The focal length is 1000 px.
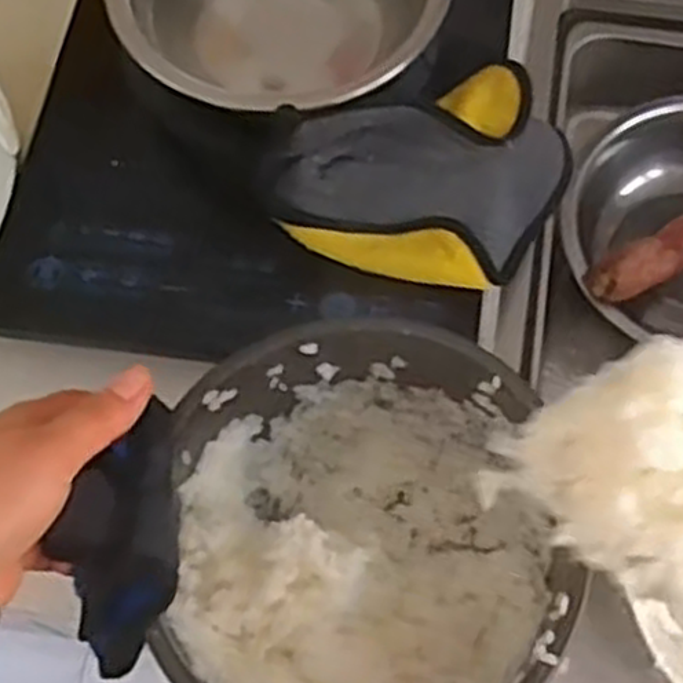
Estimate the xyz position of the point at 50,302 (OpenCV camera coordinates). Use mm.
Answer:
(-164, -22, 577)

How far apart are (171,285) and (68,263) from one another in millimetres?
59

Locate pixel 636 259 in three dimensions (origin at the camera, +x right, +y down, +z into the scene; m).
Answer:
(0.194, -0.054, 0.645)

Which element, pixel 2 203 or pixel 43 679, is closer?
pixel 2 203

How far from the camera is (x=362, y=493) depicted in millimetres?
550

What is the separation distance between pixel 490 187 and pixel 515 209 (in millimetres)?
23

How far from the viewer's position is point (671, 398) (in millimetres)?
339

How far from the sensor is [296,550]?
0.487 m

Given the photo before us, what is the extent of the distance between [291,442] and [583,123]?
1.165 ft

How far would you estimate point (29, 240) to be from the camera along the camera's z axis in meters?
0.584

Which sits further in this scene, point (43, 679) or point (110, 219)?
point (43, 679)

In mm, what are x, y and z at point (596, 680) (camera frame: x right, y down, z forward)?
(129, 172, 496)

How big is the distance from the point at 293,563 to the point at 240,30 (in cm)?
33.2

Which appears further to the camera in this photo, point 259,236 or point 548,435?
point 259,236

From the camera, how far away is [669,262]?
2.191 ft

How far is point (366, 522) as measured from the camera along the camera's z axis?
53.5 cm

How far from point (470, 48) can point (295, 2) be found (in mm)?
115

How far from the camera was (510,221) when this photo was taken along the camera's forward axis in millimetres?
582

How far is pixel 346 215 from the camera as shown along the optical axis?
58.7 centimetres

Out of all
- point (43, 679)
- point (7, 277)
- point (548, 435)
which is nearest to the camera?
point (548, 435)

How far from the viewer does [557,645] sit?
1.399ft

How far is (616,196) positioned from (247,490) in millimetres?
351

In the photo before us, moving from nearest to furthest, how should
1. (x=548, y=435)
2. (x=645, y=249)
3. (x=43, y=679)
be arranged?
(x=548, y=435)
(x=645, y=249)
(x=43, y=679)
